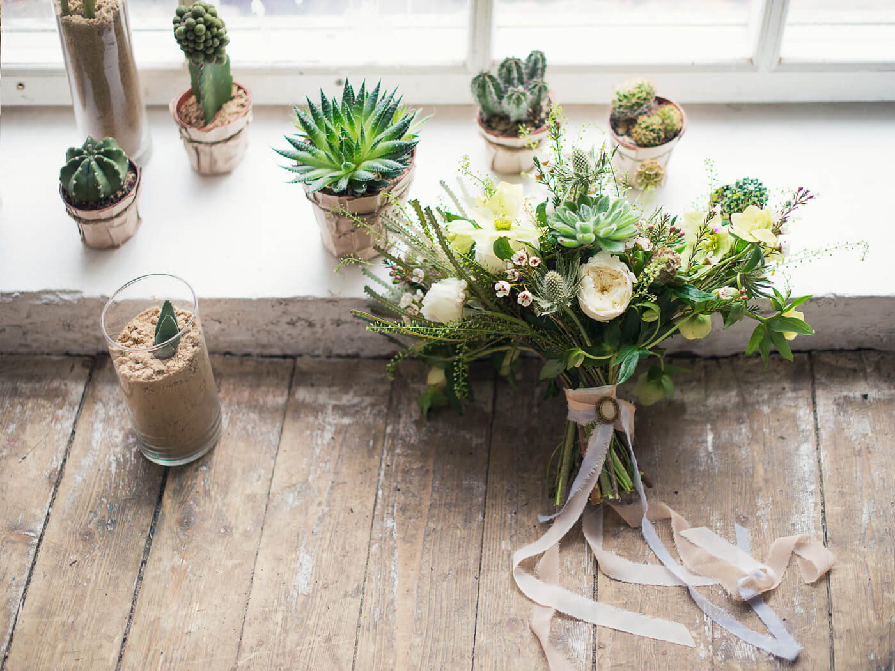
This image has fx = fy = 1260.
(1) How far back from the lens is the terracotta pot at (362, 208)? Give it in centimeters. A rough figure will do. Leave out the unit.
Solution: 119
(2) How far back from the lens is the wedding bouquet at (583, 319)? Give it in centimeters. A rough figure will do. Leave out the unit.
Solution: 114
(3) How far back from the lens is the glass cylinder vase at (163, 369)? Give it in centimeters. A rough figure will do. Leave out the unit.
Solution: 113
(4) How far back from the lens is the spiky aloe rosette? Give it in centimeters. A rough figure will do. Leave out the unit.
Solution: 116
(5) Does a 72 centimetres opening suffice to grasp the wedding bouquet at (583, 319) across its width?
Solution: Yes
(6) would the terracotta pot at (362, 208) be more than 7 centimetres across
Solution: Yes
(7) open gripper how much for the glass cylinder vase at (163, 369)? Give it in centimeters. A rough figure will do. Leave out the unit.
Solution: 8
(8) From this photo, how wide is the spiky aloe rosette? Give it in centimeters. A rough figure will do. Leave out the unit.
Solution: 14
